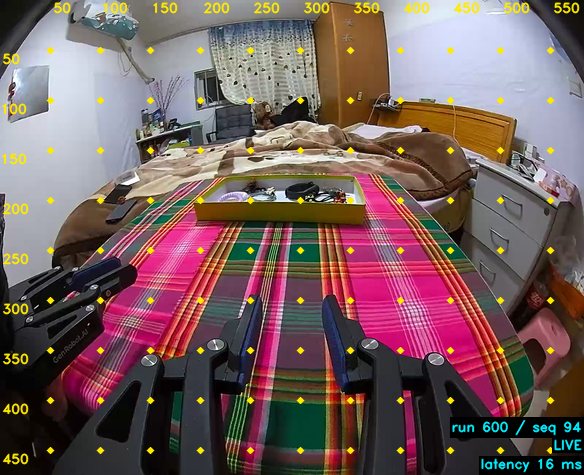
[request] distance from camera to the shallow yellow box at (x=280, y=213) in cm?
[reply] 33.9
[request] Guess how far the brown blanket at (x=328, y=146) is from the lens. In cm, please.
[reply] 117.0
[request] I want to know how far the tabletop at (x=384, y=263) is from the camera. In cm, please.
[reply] 24.8
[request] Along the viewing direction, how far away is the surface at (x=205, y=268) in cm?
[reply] 25.8
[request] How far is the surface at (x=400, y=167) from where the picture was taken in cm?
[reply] 81.5
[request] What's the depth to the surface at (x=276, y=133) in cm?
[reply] 145.6
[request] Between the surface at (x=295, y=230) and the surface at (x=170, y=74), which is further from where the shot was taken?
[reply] surface at (x=170, y=74)
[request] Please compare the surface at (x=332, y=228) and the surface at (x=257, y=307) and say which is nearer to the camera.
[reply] surface at (x=257, y=307)
